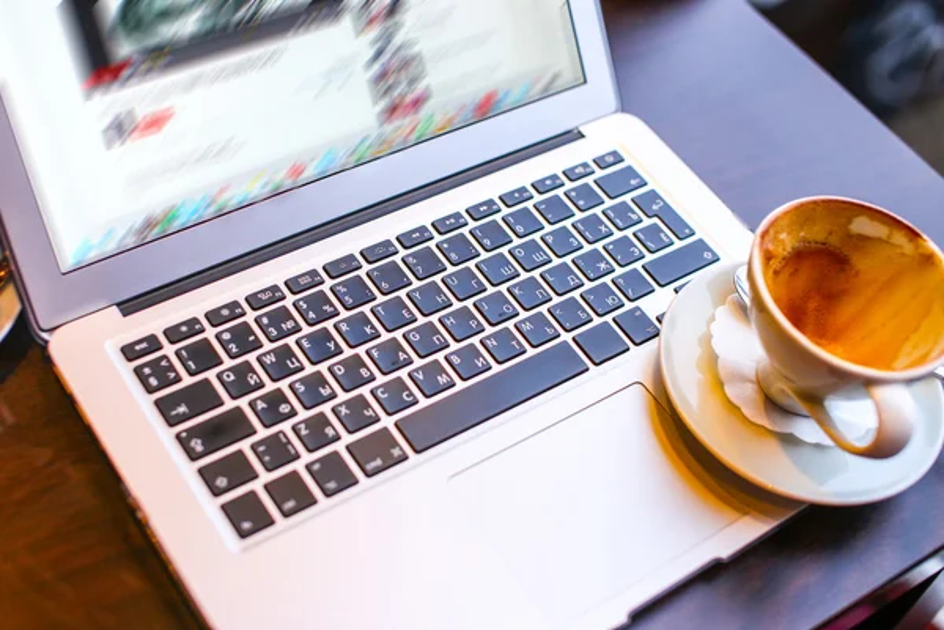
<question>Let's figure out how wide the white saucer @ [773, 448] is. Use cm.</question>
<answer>Width-wise, the white saucer @ [773, 448] comes in at 12 cm.</answer>
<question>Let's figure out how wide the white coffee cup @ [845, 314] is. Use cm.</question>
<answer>Width-wise, the white coffee cup @ [845, 314] comes in at 8 cm.</answer>
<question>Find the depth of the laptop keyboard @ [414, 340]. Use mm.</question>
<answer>From the viewpoint of this photo, the laptop keyboard @ [414, 340] is 624 mm away.</answer>
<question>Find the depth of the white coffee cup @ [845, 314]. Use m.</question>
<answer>The distance between the lens and the white coffee cup @ [845, 314] is 0.62 m.</answer>
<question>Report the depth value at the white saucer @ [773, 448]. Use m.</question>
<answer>The estimated depth of the white saucer @ [773, 448] from the camera is 0.61 m.</answer>
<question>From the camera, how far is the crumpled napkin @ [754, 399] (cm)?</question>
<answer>From the lens, the crumpled napkin @ [754, 399] is about 62 cm away.</answer>
